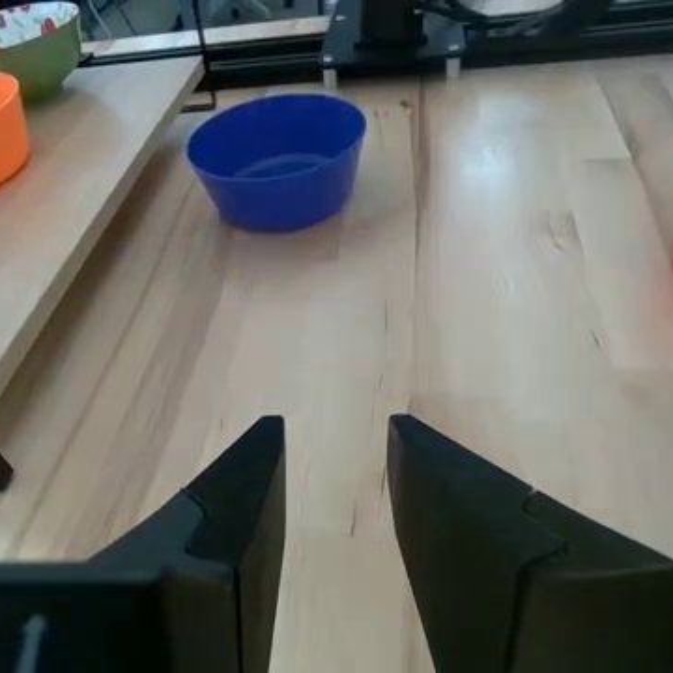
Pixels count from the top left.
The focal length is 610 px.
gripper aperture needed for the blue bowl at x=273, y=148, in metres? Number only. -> 0.113
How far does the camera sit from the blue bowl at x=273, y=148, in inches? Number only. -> 17.8
